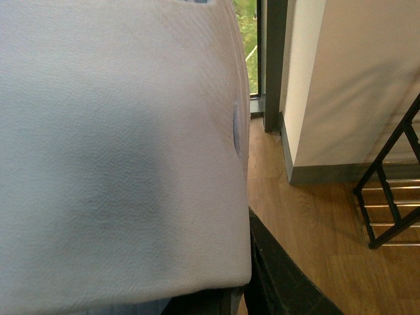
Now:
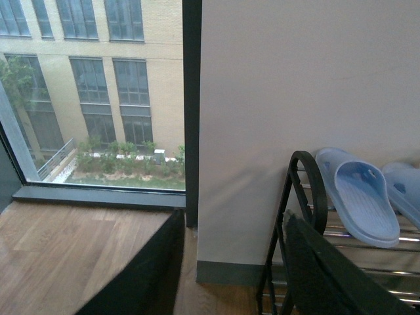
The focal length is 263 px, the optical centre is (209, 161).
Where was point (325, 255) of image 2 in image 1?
on the gripper
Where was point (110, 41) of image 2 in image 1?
out of view
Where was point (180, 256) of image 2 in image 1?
on the gripper
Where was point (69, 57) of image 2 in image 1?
out of view
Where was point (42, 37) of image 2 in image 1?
out of view
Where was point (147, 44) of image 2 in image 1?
out of view
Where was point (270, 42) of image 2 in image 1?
out of view
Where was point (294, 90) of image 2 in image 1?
out of view
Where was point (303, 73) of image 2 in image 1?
out of view
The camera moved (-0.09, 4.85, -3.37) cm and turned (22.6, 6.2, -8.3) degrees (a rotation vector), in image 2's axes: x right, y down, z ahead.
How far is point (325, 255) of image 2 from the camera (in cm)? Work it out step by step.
Match in image 1: it moves with the camera, so can't triangulate
Estimated depth ≈ 7.3 cm
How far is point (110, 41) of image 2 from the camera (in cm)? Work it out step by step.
Match in image 1: out of view, so can't triangulate
Estimated depth ≈ 76.7 cm
